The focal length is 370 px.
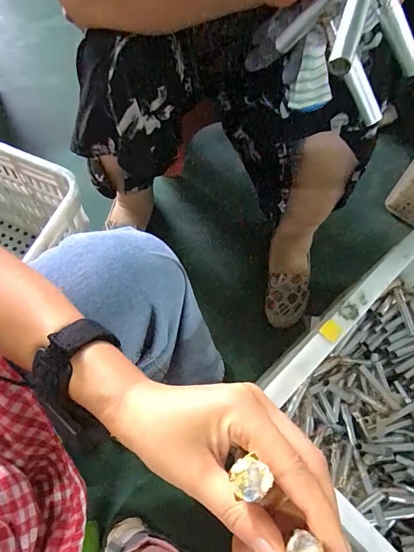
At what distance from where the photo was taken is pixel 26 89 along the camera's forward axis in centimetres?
103.4

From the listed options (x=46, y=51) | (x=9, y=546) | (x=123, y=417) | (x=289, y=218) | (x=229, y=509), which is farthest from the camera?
(x=46, y=51)

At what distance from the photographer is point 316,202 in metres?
0.643

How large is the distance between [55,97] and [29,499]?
1.001 meters

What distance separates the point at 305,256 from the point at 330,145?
1.008 ft

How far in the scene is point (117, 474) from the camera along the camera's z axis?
2.169 feet

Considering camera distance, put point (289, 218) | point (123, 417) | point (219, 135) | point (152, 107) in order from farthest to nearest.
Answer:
point (219, 135), point (289, 218), point (152, 107), point (123, 417)

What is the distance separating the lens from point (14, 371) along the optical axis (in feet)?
1.064

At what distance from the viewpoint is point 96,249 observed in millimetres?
324

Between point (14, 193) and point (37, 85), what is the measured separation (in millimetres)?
503

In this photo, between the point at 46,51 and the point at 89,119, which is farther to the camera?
the point at 46,51

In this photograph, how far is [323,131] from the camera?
20.15 inches

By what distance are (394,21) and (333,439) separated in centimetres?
54.8

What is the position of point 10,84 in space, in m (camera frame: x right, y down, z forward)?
(-0.550, -0.530, 1.044)

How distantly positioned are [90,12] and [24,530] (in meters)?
0.539

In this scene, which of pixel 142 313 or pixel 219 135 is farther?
pixel 219 135

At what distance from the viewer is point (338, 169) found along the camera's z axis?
0.564 m

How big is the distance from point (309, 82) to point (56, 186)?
42.7cm

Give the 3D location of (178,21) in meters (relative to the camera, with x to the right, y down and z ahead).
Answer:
(-0.032, -0.267, 0.412)

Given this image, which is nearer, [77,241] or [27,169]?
[77,241]

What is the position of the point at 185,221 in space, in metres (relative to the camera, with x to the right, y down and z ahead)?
(-0.054, -0.130, 0.918)

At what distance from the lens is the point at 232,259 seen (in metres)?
0.864

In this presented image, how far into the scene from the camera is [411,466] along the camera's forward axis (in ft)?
2.038
